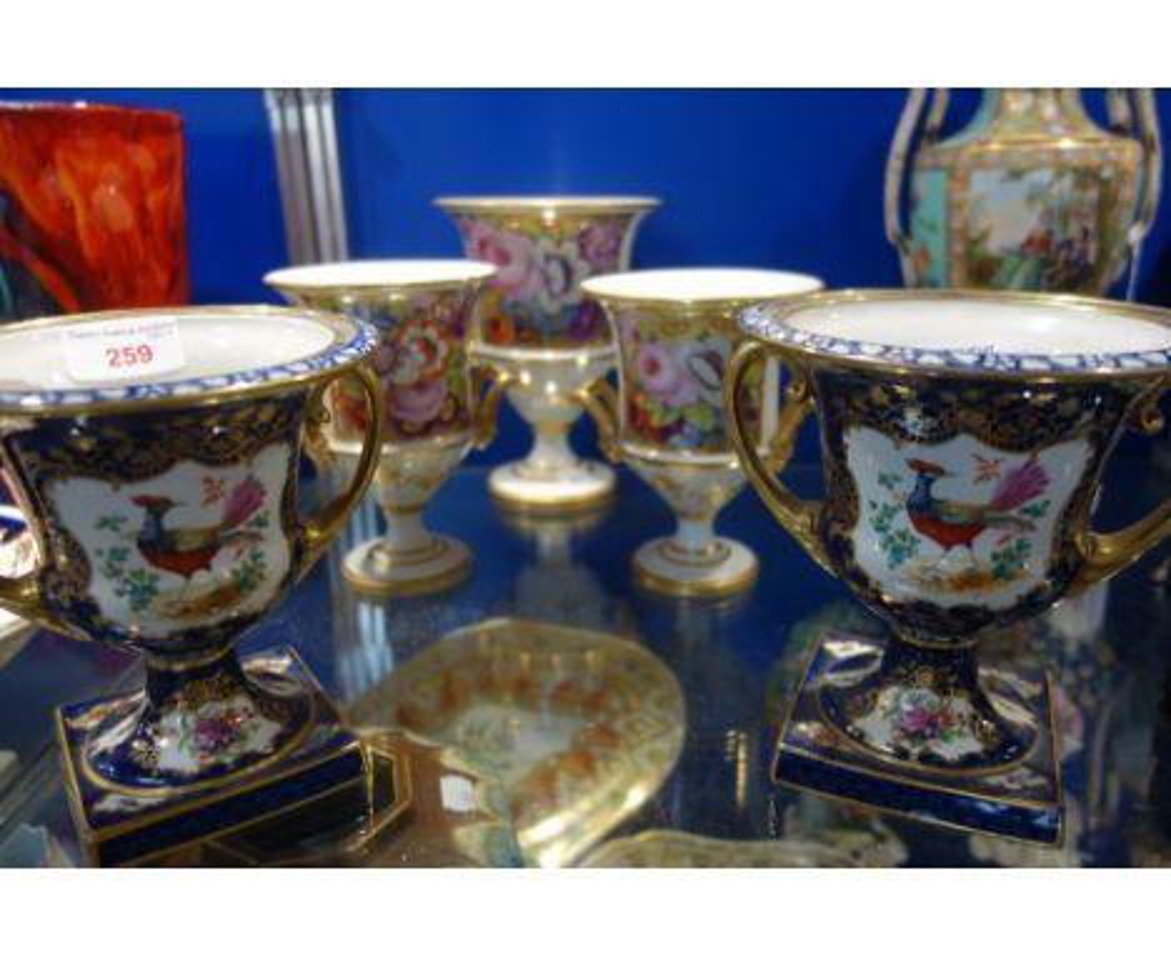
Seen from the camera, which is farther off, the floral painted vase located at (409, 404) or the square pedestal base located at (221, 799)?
Looking at the floral painted vase located at (409, 404) and the square pedestal base located at (221, 799), the one further back is the floral painted vase.
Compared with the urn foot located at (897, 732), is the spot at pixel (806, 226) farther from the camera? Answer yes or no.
yes
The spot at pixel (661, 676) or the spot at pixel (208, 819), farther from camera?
Of the spot at pixel (661, 676) and the spot at pixel (208, 819), the camera is farther from the spot at pixel (661, 676).
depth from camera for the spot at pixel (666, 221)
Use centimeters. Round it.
The camera is separated from the spot at pixel (666, 221) by 64 centimeters.
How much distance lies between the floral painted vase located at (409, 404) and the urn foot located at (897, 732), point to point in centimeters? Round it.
distance from the floral painted vase located at (409, 404) to the urn foot located at (897, 732) is roughly 19 centimeters
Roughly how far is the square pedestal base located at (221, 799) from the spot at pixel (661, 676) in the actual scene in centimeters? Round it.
Measured point to point, the square pedestal base located at (221, 799) and the spot at pixel (661, 676) are 14 centimeters apart.
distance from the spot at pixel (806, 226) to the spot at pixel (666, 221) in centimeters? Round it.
Going straight from the spot at pixel (806, 226) to the spot at pixel (666, 221) covers 6 centimeters.
